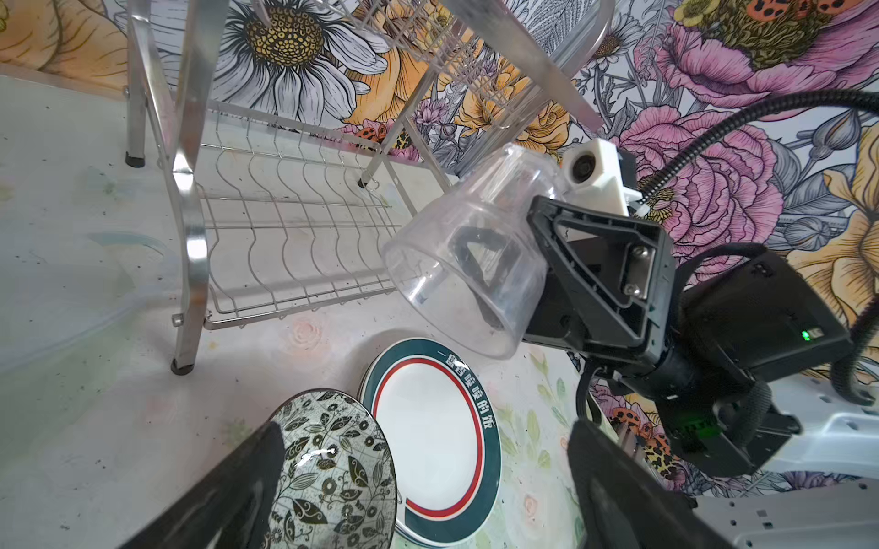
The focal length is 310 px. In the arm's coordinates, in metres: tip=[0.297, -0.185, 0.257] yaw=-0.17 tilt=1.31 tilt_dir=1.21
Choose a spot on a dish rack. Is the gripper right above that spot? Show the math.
Dish rack: at (279, 207)
Where the gripper would land: (237, 536)
Error right in the image ≈ -0.077 m (measured in the arm's xy plane; from this camera angle, the point appears right of the landing spot)
Error up in the image ≈ 0.328 m
Image right, in the arm's axes = (cos(yaw), sin(yaw)) = (cos(-0.17), sin(-0.17)) = (0.986, -0.169)
Image up, in the arm's axes = (-sin(yaw), cos(yaw)) = (0.169, 0.986)
Move = error right · image right + error up · image up = -0.077 · (0.986, -0.169) + 0.328 · (0.169, 0.986) = (-0.020, 0.336) m
New position = tip + move = (0.297, -0.185) + (-0.020, 0.336) = (0.277, 0.151) m
Distance to move = √((-0.020)² + 0.336²) = 0.337 m
Lined up (within 0.02 m)? 0.337 ≥ 0.02, so no
